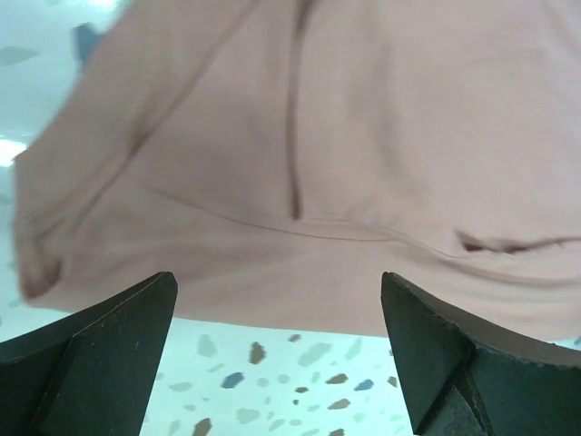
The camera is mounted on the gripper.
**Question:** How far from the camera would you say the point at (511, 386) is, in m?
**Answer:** Close to 0.061 metres.

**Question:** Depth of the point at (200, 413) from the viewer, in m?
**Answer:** The camera is 0.247 metres from the point at (200, 413).

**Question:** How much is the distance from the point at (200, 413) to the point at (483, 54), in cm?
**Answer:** My estimate is 30.5 centimetres.

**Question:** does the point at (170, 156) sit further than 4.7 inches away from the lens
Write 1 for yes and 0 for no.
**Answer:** 1

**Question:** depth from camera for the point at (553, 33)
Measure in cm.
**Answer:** Depth: 23.5 centimetres.

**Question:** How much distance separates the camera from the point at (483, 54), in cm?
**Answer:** Its depth is about 22.1 centimetres.

